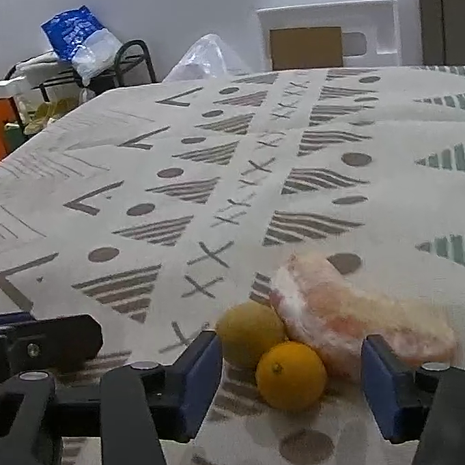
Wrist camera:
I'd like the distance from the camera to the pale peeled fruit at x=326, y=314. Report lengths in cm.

19.1 centimeters

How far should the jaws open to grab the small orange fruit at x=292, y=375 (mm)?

25 millimeters

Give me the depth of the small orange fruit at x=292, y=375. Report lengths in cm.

17.0 centimeters

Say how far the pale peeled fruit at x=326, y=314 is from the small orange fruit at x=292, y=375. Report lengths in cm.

3.1 centimeters

